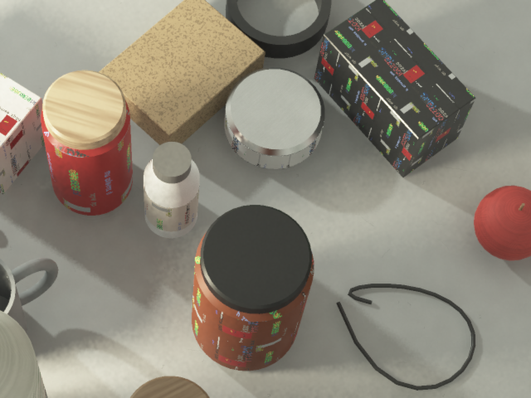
From where this photo was taken, how far away is the bottle at <171, 191> (millimetres)? Just the number. Answer: 1050
Estimate how far the bottle at <171, 191> lies from the box at <182, 70> in the physical scene. Answer in millimetres. Just the number. Answer: 144
How far is the surface at <411, 310> from the surface at <108, 175> (millimetres)? Just the number. Answer: 275
